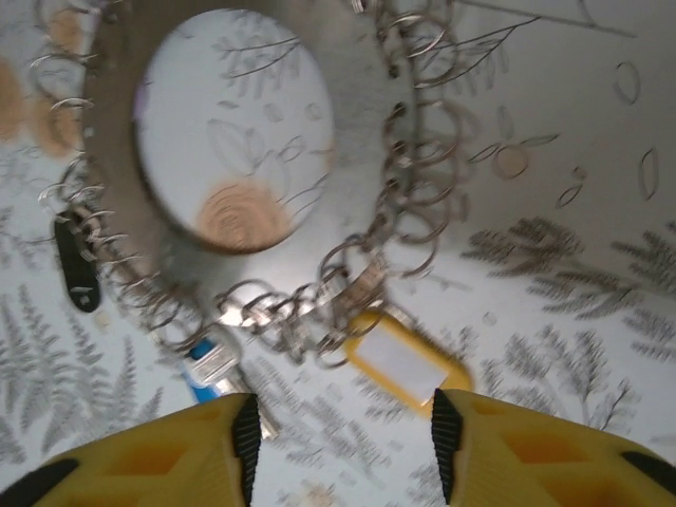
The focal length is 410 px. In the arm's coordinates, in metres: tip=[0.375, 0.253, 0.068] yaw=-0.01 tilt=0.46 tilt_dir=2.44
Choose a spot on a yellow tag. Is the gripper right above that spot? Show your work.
Yellow tag: pixel (402, 361)
Going straight down, the gripper lands at: (397, 336)
Offset right in the image ≈ 0.002 m
Offset up in the image ≈ -0.009 m
Image right, in the arm's axes = (cos(yaw), sin(yaw)) = (cos(-0.01), sin(-0.01)) = (1.000, -0.010)
Image up, in the arm's axes = (-sin(yaw), cos(yaw)) = (0.010, 1.000)
Move = offset right × image right + offset up × image up = 0.002 × (1.000, -0.010) + (-0.009) × (0.010, 1.000) = (0.002, -0.009) m
New position = tip + move = (0.375, 0.253) + (0.002, -0.009) = (0.377, 0.244) m
Distance to move = √(0.002² + (-0.009)²) = 0.009 m
Lined up (within 0.02 m)? 0.009 < 0.02, so yes
